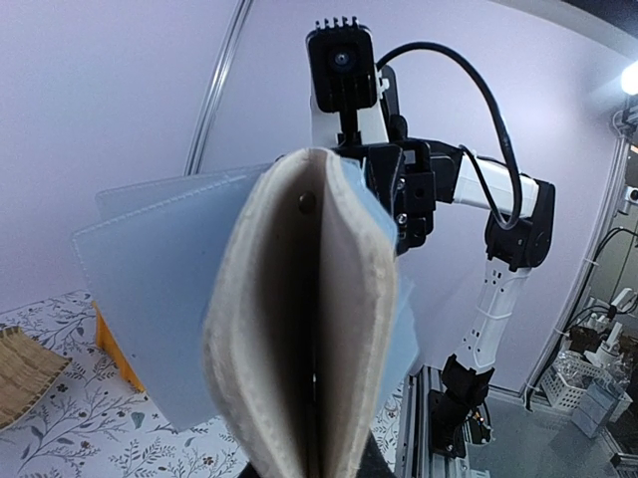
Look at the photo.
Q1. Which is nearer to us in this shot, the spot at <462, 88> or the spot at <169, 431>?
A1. the spot at <169, 431>

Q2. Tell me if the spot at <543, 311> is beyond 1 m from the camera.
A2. no

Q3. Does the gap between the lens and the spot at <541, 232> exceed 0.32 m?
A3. yes

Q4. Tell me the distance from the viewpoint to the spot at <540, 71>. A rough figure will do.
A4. 0.61 m

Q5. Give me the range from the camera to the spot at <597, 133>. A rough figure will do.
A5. 0.59 m

